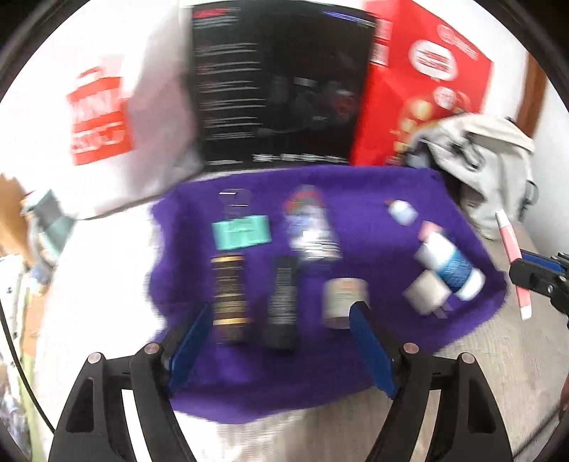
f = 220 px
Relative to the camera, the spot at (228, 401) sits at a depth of 10.2 centimeters.
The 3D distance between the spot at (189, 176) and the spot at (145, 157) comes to 8.4 centimeters.
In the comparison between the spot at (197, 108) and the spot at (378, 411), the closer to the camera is the spot at (378, 411).
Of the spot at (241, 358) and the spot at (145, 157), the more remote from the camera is the spot at (145, 157).
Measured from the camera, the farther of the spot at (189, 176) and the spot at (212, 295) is the spot at (189, 176).
